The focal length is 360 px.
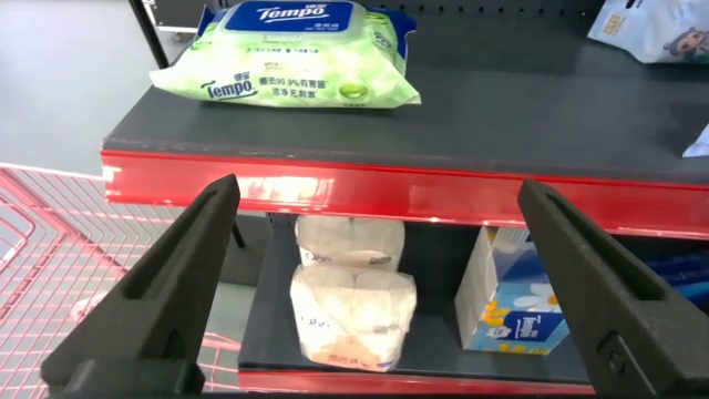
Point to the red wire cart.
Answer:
(44, 238)

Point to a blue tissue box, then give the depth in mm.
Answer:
(515, 299), 461 mm

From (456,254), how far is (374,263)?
0.779 feet

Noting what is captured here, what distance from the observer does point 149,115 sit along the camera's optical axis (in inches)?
11.35

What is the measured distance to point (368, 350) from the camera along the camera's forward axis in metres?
0.488

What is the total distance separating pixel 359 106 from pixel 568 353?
54.4cm

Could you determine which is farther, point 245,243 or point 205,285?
point 245,243

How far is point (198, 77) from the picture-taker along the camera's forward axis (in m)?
0.269

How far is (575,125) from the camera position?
0.277 meters

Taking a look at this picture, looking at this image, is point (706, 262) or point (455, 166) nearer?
point (455, 166)

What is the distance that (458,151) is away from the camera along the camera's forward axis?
0.834 ft

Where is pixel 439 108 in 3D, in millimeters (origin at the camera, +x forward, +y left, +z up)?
(291, -70, 79)

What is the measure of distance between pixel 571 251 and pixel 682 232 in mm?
219

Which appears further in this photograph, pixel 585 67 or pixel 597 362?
pixel 585 67

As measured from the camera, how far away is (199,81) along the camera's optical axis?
0.270 m

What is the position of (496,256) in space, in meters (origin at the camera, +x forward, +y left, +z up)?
(0.457, -0.183, -0.064)

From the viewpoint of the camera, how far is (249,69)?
264mm

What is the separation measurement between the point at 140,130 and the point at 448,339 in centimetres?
52.4

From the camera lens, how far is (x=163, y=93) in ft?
1.017
